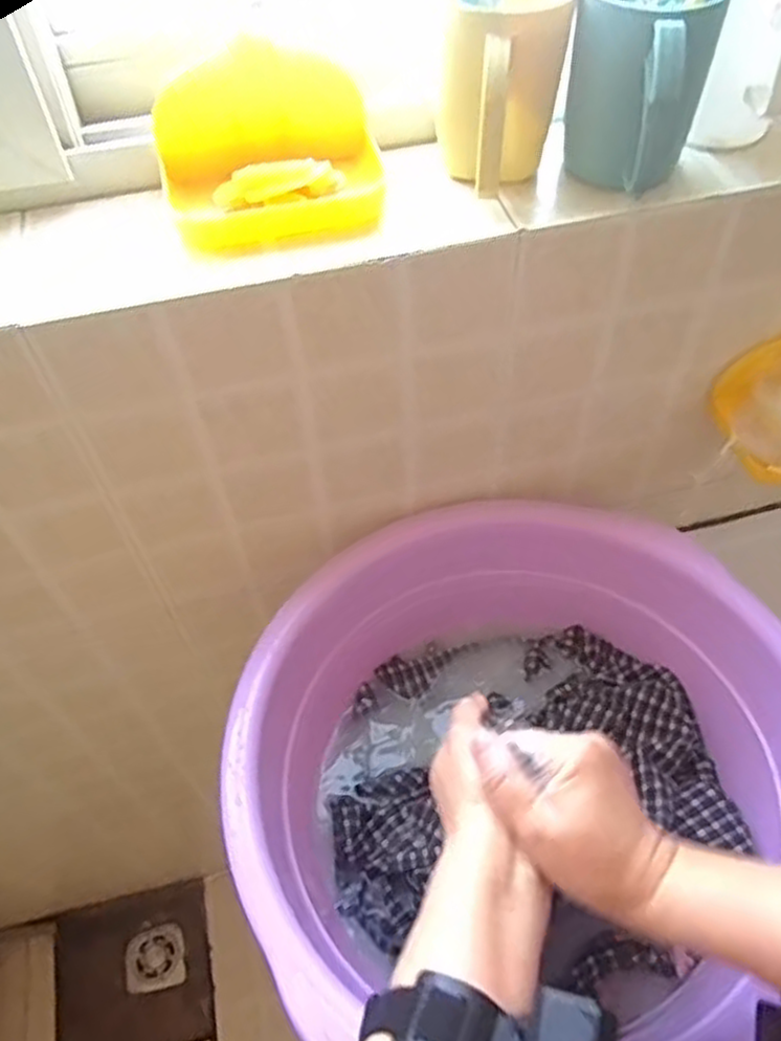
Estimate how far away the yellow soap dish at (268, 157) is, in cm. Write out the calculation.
Opposite edges: (155, 147), (377, 147)
Physical span ≈ 13.7 cm
Span in pixels = 377 − 155 = 222 px
Focal length ≈ 770 px
Depth = focal length × physical span ÷ span in pixels = 770 × 13.7 ÷ 222 = 47.5 cm
